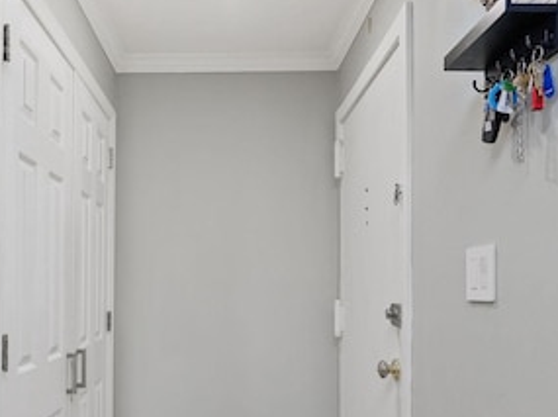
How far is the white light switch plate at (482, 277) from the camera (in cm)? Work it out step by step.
Endpoints: (480, 244), (480, 303)
Physical size ≈ 12.7 cm
Apparent size = 303 - 244 = 59 px
Focal length ≈ 640 px
Depth = focal length * physical size / apparent size = 640 * 12.7 / 59 = 137.8 cm
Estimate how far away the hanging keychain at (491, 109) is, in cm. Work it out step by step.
Endpoints: (496, 82), (490, 143)
Physical size ≈ 12.2 cm
Apparent size = sqrt((496 - 490)^2 + (143 - 82)^2) = 61 px
Depth = focal length * physical size / apparent size = 640 * 12.2 / 61 = 128.0 cm
